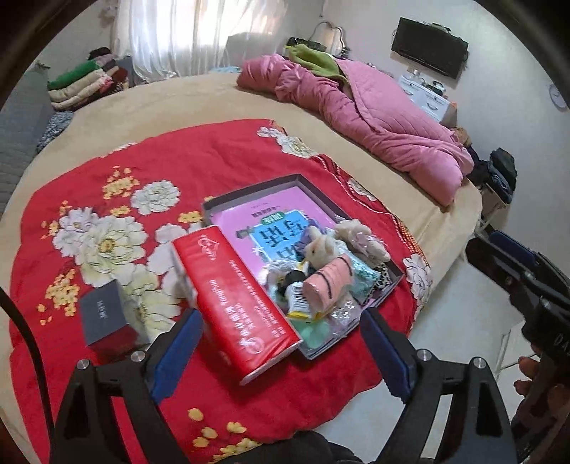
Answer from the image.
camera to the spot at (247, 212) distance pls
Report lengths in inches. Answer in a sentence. In camera coordinates, the spot at (247, 212) has a depth of 16 in.
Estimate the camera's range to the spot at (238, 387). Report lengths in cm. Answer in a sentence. The range from the camera to the spot at (238, 387) is 22 cm.
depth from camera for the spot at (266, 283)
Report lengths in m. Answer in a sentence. From the lens, the spot at (266, 283) is about 0.29 m away.
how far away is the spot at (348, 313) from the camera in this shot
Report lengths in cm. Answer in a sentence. The distance between the lens and the spot at (348, 313) is 27 cm.
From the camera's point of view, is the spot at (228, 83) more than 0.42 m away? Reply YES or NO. YES.
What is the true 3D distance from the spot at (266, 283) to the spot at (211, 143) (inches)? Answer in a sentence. The real-world distance between the spot at (266, 283) and the spot at (211, 143) is approximately 17 in.
